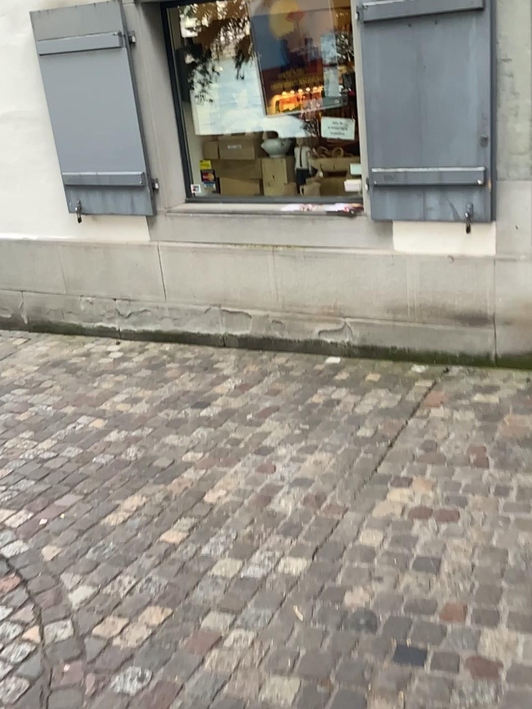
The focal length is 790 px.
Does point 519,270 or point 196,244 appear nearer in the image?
point 519,270

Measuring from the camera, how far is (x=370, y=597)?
2411mm

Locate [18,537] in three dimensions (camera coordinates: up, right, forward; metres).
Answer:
(-0.69, -0.93, 3.05)

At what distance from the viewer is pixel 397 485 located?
3.03m

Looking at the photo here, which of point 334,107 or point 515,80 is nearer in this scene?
point 515,80

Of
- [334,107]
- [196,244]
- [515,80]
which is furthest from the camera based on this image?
[196,244]

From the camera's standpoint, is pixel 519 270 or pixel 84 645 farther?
pixel 519 270

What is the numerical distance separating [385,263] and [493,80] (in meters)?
1.09

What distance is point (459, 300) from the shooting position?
409cm

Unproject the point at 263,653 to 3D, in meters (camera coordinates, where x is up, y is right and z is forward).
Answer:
(-0.83, -0.01, 2.24)

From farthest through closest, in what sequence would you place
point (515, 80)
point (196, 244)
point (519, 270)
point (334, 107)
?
1. point (196, 244)
2. point (334, 107)
3. point (519, 270)
4. point (515, 80)

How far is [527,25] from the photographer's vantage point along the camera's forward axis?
11.3 ft

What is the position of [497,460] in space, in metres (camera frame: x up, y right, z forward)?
(-0.42, 0.92, 3.12)

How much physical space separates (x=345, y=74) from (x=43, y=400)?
2.41 m

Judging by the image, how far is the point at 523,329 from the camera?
4.02 meters

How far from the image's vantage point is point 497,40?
3496 millimetres

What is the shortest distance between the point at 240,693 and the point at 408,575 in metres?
0.67

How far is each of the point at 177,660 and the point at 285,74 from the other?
3334mm

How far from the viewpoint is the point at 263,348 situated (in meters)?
4.70

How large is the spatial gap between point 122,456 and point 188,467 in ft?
1.21

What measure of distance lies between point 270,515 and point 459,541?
27.6 inches

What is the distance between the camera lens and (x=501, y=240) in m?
3.87

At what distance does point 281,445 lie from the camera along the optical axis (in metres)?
3.50
